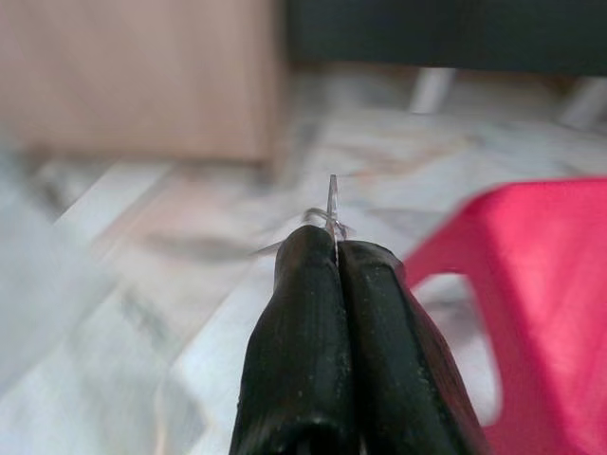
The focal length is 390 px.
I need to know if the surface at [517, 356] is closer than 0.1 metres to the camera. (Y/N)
N
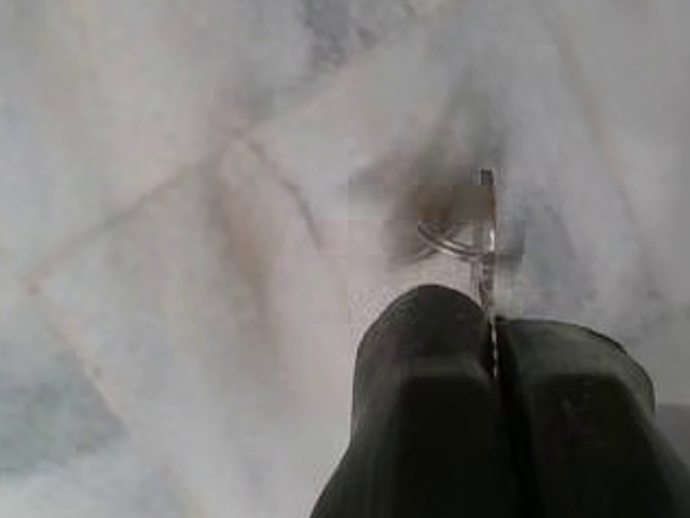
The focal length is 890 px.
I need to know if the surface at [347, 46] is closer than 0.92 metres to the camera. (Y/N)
Y
